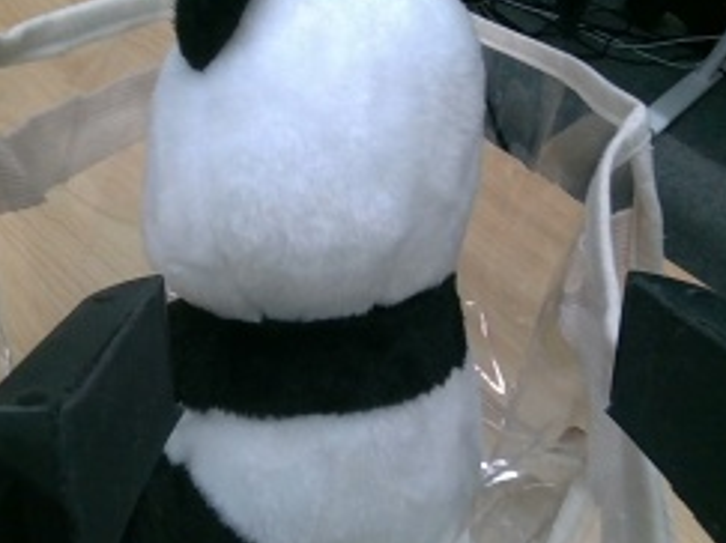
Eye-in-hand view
What is the depth value of the panda at (312, 207)? No need to be exact.
=> The depth of the panda at (312, 207) is 0.16 metres.
What is the depth value of pixel (85, 216)? No need to be exact.
=> The depth of pixel (85, 216) is 0.37 metres.
What is the depth value of pixel (109, 255)? No need to be exact.
=> The depth of pixel (109, 255) is 0.36 metres.
